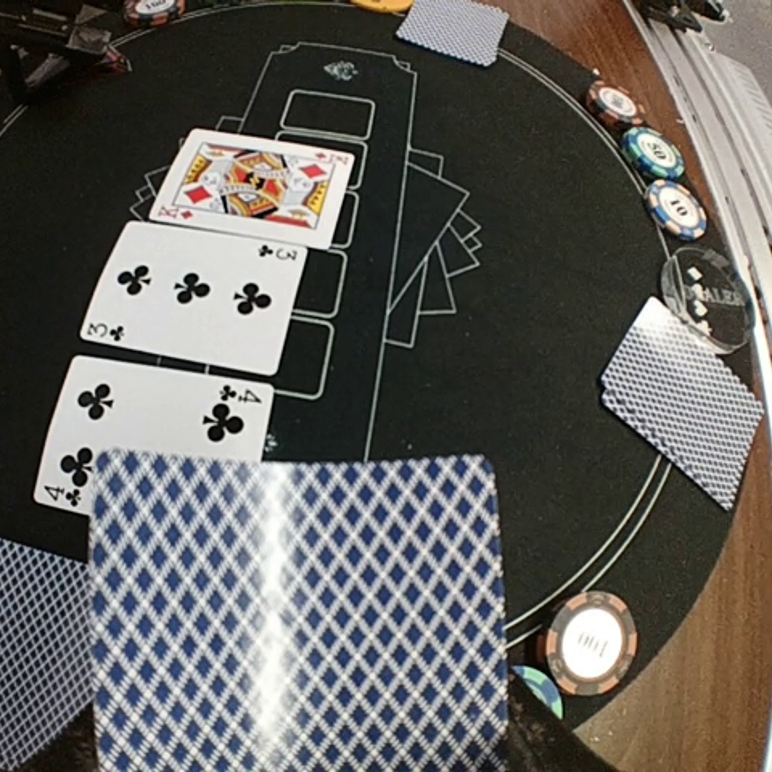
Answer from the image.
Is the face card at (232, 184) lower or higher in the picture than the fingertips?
Higher
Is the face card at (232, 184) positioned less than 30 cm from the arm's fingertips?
Yes
